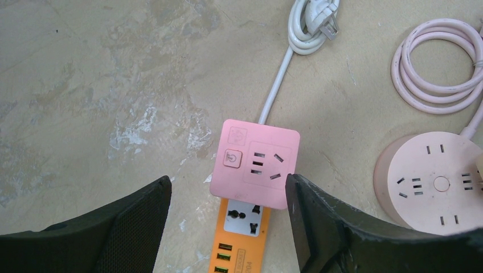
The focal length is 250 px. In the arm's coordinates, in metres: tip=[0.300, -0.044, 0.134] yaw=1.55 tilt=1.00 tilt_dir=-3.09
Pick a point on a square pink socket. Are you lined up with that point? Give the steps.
Square pink socket: at (256, 162)
Spot straight below the gripper: (238, 178)
Gap right in the image ≈ 0.013 m
Gap up in the image ≈ 0.011 m
Image right, in the arm's axes = (cos(yaw), sin(yaw)) = (cos(1.55), sin(1.55)) = (0.021, 1.000)
Image up, in the arm's axes = (-sin(yaw), cos(yaw)) = (-1.000, 0.021)
Move = gap right · image right + gap up · image up = 0.013 · (0.021, 1.000) + 0.011 · (-1.000, 0.021) = (-0.011, 0.013) m
Target = tip + move = (0.300, -0.044) + (-0.011, 0.013) = (0.289, -0.031) m
Distance to move = √((-0.011)² + 0.013²) = 0.017 m
Lined up (within 0.02 m)? 0.017 < 0.02, so yes
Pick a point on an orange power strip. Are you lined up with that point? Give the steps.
Orange power strip: at (237, 252)
Spot straight below the gripper: (238, 178)
Gap right in the image ≈ -0.008 m
Gap up in the image ≈ -0.070 m
Image right, in the arm's axes = (cos(yaw), sin(yaw)) = (cos(1.55), sin(1.55)) = (0.021, 1.000)
Image up, in the arm's axes = (-sin(yaw), cos(yaw)) = (-1.000, 0.021)
Move = gap right · image right + gap up · image up = -0.008 · (0.021, 1.000) + (-0.070) · (-1.000, 0.021) = (0.070, -0.009) m
Target = tip + move = (0.300, -0.044) + (0.070, -0.009) = (0.370, -0.053) m
Distance to move = √(0.070² + (-0.009)²) = 0.071 m
Lined up (within 0.02 m)? 0.071 ≥ 0.02, so no
